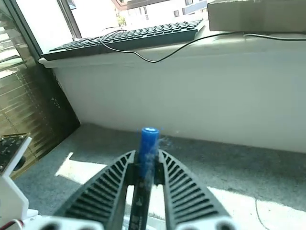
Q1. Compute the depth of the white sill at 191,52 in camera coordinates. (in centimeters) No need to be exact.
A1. It's 43 cm away.

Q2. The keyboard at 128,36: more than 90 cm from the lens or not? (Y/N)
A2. N.

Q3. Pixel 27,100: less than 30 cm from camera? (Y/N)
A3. N.

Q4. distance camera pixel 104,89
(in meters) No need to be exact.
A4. Approximately 0.66 m.

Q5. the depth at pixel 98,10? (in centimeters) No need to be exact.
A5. Roughly 85 cm.

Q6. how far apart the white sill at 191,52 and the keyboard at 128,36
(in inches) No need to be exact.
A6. About 7 in.

